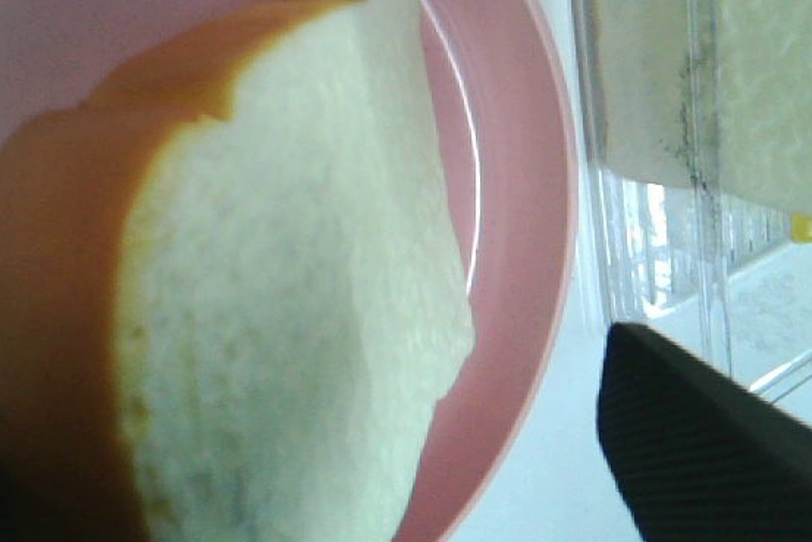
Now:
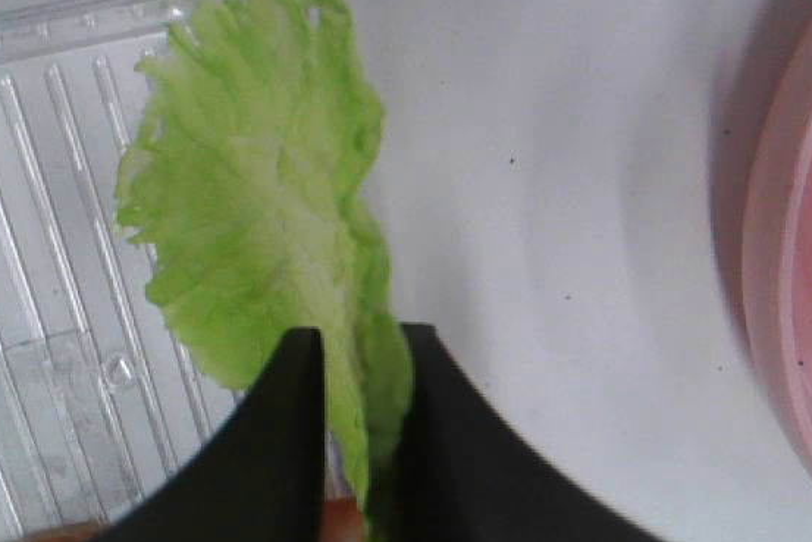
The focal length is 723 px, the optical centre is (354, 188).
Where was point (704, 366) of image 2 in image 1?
out of view
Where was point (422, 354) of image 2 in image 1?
on the gripper
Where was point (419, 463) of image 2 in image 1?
on the gripper
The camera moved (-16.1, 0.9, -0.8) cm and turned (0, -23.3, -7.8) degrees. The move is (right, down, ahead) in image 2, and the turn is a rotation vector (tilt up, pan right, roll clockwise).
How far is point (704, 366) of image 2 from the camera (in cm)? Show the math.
Match in image 1: out of view, so can't triangulate
Depth ≈ 19.5 cm
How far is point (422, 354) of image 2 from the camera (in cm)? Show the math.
Match in image 1: it moves with the camera, so can't triangulate
Depth ≈ 10.4 cm
